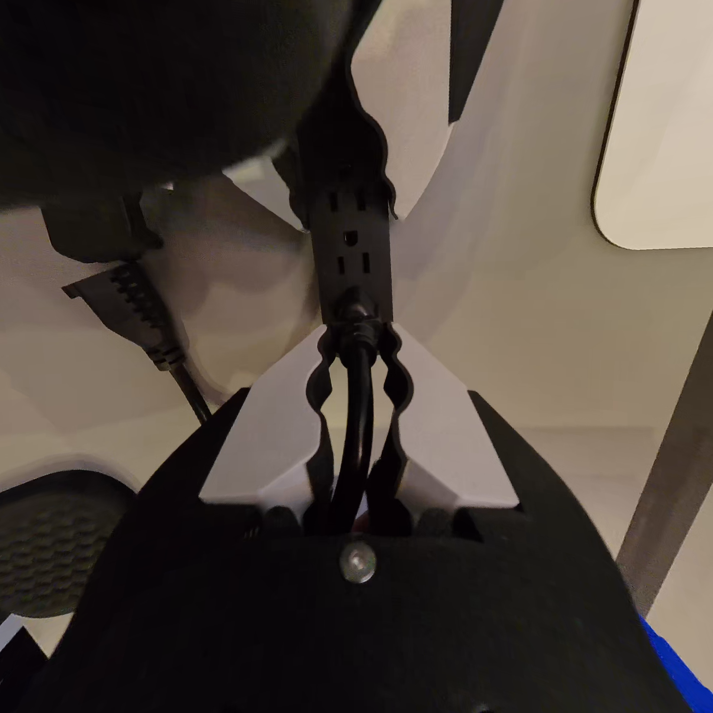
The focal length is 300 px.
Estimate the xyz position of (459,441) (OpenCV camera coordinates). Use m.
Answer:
(0.026, 0.022, 0.076)

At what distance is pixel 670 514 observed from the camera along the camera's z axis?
23.3cm

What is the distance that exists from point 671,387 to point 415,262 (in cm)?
18.7

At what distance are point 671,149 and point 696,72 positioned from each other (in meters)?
0.029

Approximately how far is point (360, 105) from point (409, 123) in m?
0.017

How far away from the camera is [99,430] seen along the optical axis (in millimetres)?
219

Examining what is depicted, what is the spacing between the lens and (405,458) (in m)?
0.072

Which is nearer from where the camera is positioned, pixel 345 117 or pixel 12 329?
pixel 345 117

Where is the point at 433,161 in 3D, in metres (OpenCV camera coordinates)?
(0.029, -0.073, 0.112)

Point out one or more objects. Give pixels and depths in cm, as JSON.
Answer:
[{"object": "black plug", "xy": [357, 318], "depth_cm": 12.8}]

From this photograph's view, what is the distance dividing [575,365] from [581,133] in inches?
4.99

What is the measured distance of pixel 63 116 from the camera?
27mm

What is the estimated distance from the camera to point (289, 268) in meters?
0.173

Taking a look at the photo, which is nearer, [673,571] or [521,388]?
[521,388]

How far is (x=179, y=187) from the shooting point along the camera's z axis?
16.0 cm

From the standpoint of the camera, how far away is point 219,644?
0.041 metres

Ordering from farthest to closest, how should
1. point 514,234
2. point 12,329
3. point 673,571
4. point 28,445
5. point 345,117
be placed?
point 673,571 → point 28,445 → point 12,329 → point 514,234 → point 345,117

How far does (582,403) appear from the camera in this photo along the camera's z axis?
200mm
